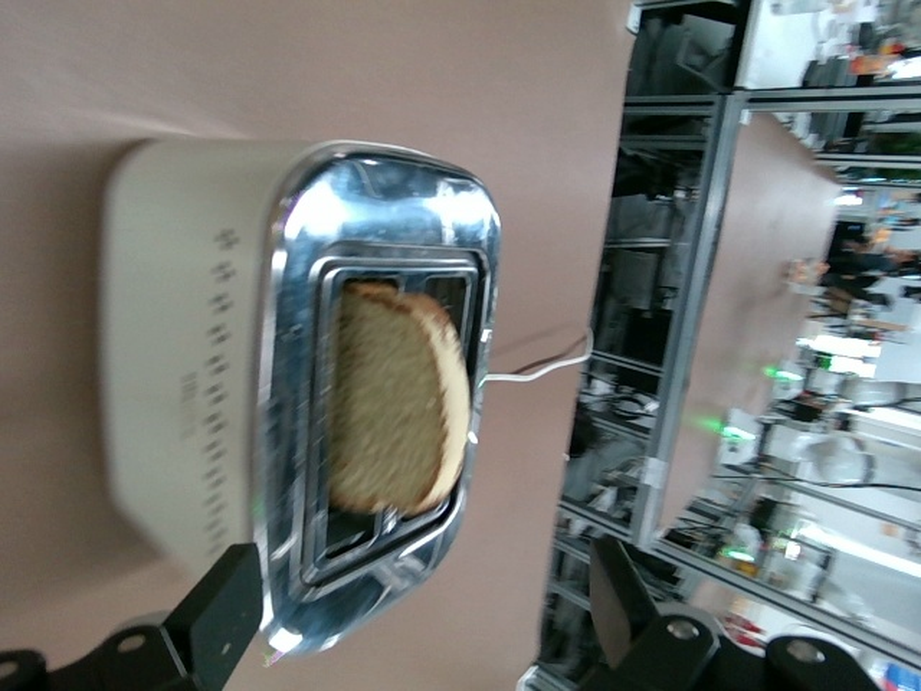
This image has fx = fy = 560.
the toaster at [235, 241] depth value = 21.9 cm
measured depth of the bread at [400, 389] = 24.3 cm
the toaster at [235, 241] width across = 21.8 cm
